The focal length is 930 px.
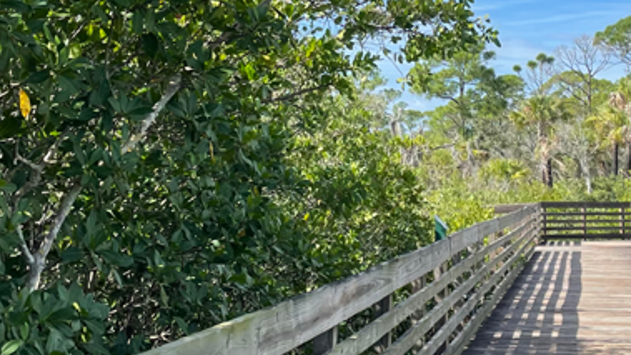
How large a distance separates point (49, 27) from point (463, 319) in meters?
6.71

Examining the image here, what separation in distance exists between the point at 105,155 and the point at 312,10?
279 centimetres

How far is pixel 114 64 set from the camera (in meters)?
3.61

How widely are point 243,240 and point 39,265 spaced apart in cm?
145

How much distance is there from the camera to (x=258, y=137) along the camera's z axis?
484 cm

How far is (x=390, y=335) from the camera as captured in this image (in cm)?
645

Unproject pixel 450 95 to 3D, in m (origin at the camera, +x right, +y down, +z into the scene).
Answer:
(8.40, -5.12, 58.08)

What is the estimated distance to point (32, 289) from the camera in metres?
3.31

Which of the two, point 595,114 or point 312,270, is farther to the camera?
point 595,114

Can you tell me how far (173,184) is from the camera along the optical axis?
408cm

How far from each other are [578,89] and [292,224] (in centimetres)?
6602

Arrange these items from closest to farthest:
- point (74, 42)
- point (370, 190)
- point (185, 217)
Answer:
point (74, 42) → point (185, 217) → point (370, 190)

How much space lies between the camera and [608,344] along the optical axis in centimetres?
940

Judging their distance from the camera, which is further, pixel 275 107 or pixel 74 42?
pixel 275 107

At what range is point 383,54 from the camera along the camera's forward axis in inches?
266

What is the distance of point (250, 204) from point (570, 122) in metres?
56.8

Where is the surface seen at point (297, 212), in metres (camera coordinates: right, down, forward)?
(-0.14, 0.26, 6.94)

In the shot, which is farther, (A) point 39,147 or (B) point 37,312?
(A) point 39,147

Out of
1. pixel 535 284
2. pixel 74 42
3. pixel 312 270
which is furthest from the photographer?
pixel 535 284

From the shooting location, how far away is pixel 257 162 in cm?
487

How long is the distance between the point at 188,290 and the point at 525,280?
11812 mm

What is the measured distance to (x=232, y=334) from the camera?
3003mm

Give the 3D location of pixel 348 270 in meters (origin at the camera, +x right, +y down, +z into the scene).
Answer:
(0.24, 0.67, 6.78)
